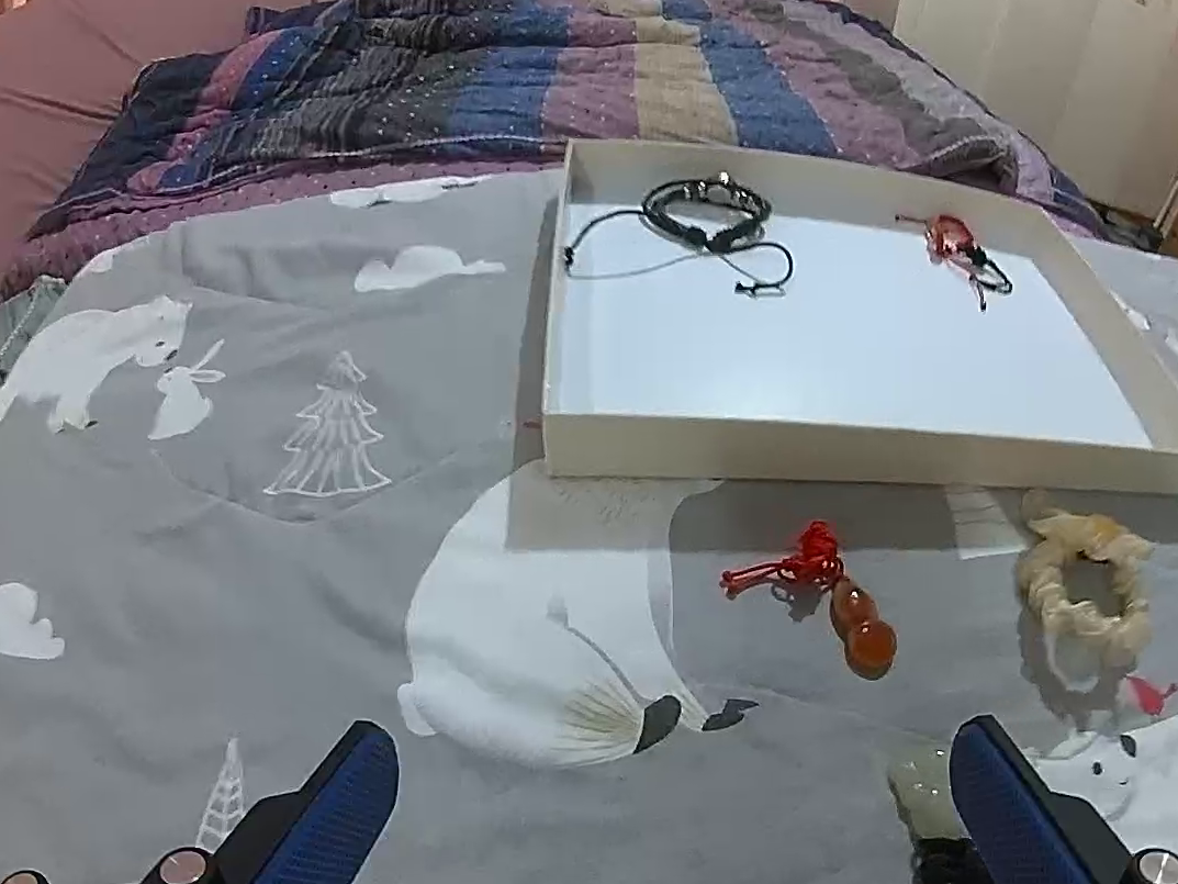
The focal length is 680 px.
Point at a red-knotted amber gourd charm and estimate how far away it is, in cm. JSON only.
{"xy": [852, 624], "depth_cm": 22.2}
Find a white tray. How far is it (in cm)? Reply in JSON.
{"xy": [879, 470], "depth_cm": 25.6}
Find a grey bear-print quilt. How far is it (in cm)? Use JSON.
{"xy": [232, 519], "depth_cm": 22.2}
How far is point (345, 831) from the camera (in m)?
0.088
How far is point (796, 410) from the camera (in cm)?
28.2
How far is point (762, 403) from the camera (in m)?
0.281
